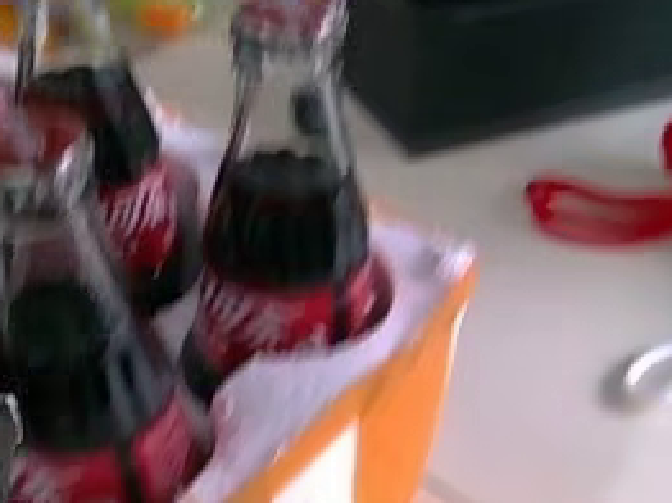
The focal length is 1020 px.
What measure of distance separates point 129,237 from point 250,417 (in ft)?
0.293

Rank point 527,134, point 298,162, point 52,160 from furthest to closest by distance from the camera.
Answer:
point 527,134
point 298,162
point 52,160

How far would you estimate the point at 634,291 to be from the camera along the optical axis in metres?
0.453

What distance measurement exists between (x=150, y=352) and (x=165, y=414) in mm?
15

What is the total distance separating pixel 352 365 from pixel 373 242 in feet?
0.179

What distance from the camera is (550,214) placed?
49.7 cm

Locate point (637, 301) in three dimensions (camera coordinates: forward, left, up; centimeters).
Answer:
(44.6, -12.7, -2.2)

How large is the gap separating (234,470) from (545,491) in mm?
164

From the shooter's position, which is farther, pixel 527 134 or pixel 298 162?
pixel 527 134

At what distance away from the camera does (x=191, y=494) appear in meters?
0.230

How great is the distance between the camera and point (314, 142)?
0.864ft

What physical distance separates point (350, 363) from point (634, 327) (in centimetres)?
20.4

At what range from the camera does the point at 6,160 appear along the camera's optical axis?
0.199m

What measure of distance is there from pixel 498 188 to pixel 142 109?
251mm

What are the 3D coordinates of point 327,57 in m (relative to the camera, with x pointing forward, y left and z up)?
(0.254, 0.003, 0.046)

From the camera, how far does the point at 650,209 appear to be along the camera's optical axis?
497 mm

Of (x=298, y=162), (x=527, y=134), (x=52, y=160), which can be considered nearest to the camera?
(x=52, y=160)

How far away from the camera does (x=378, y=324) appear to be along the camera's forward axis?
28.4 centimetres

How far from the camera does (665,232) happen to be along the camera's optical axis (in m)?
0.486

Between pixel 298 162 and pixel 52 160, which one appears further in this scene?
pixel 298 162

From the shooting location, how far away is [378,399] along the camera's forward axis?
0.274 metres

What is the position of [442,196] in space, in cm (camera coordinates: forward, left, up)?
(51.8, -5.2, 2.6)
